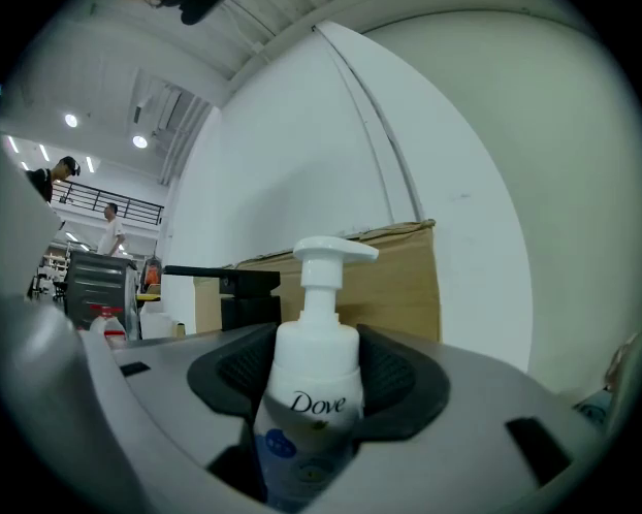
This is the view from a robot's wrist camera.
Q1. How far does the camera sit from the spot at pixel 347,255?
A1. 83 millimeters.

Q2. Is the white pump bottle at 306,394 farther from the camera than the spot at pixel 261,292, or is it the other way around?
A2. The spot at pixel 261,292.

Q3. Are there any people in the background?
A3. Yes, on the left side.

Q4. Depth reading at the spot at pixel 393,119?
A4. 149 millimeters.

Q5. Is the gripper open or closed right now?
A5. It's partly open, with its black fingers on either side of a bottle.

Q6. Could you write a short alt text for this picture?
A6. Fisheye view of a white Dove pump bottle between black gripper fingers, with a cardboard box and white wall behind it.

